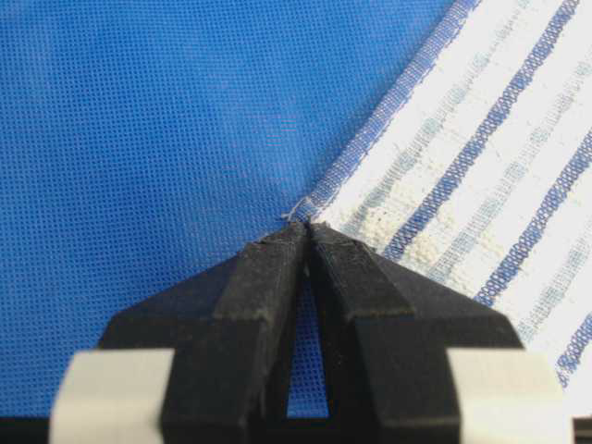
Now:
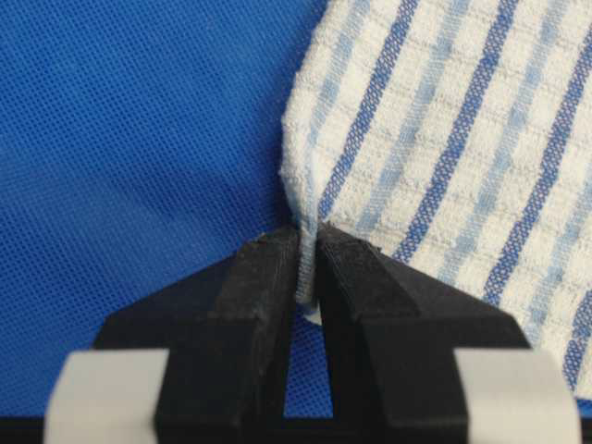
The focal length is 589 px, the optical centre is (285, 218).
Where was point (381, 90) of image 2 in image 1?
out of view
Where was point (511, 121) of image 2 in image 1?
out of view
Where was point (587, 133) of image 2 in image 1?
out of view
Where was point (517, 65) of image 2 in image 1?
out of view
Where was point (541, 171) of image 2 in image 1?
out of view
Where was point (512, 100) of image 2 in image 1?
out of view
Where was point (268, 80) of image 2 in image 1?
out of view
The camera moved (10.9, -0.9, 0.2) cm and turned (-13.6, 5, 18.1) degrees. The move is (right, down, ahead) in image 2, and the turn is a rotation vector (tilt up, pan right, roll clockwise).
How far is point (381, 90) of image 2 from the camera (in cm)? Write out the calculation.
Same point in image 1: out of view, so can't triangulate
Estimated depth ≈ 17.6 cm
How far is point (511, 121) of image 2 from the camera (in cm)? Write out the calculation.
Same point in image 1: out of view, so can't triangulate
Estimated depth ≈ 17.7 cm
